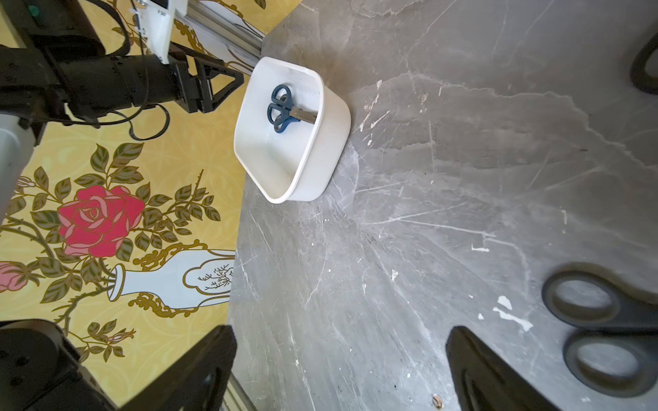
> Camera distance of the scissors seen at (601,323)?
13.6 cm.
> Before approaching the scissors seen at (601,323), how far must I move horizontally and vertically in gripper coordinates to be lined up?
15.7 cm right / 3.0 cm down.
